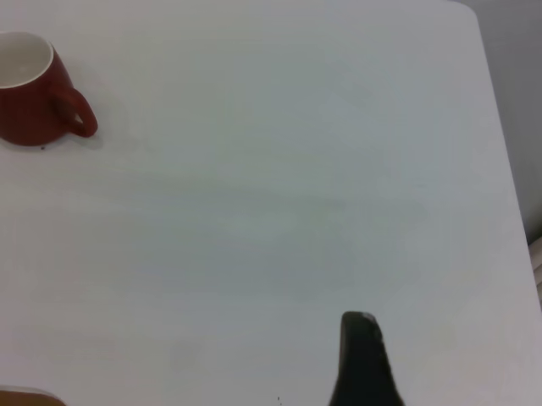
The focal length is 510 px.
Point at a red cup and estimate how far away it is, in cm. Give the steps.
Location: (42, 105)
Opposite edges: (48, 42), (48, 142)
Size in pixels = 142 - 42 = 100 px
Physical size ≈ 10.2 cm
Depth = focal length * physical size / size in pixels = 510 * 10.2 / 100 = 52.0 cm
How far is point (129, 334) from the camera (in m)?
0.46
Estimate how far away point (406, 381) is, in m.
0.46
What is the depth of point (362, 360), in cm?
10.1
